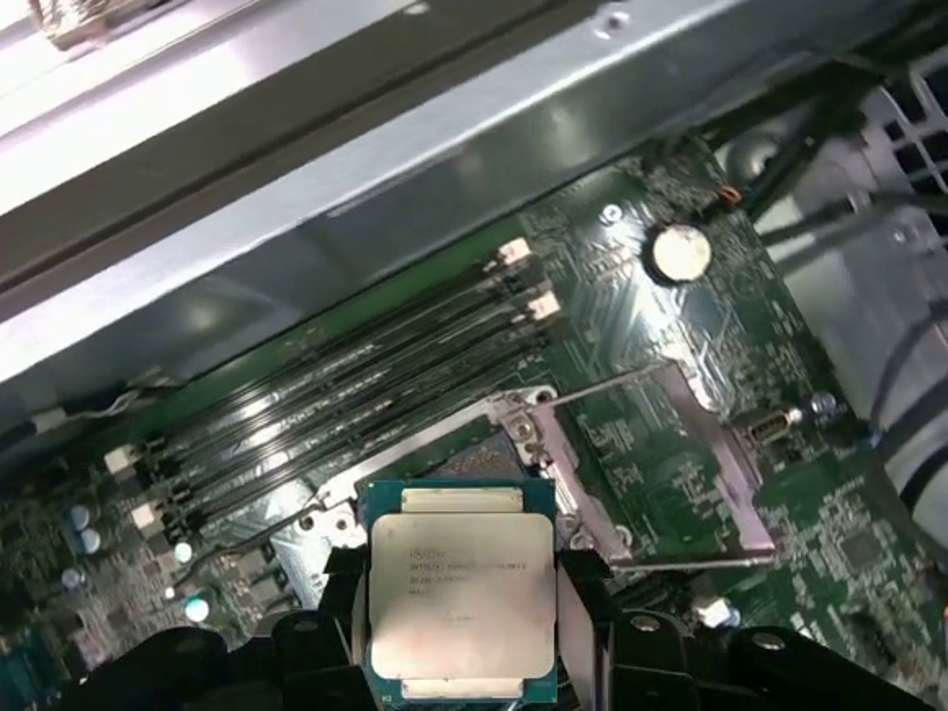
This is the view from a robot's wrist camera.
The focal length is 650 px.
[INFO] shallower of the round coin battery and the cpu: the cpu
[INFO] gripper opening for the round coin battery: 0.024 meters
